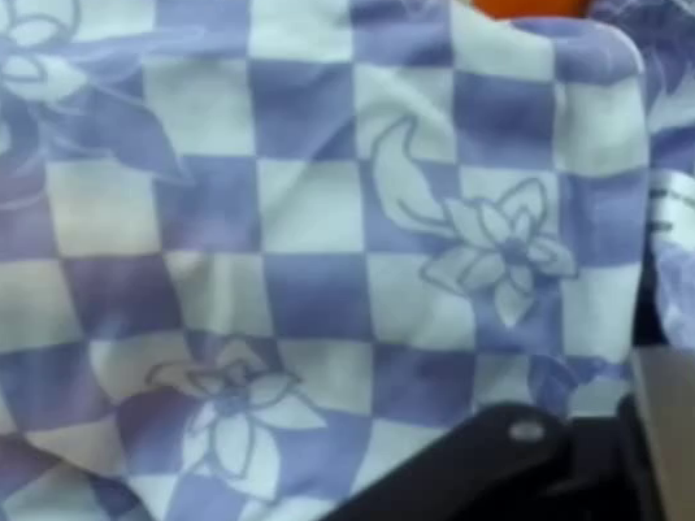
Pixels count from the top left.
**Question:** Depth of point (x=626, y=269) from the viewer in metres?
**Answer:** 0.139 m

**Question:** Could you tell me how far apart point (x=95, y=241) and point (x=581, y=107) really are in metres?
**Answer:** 0.073 m

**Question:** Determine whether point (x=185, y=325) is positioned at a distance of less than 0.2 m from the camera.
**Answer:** Yes

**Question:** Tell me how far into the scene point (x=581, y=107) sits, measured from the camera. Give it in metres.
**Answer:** 0.142 m

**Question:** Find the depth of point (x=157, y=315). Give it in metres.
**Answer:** 0.143 m

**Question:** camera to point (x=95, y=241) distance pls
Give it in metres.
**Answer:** 0.141 m

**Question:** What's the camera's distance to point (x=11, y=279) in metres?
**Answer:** 0.143 m

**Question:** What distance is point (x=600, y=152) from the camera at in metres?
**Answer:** 0.142 m

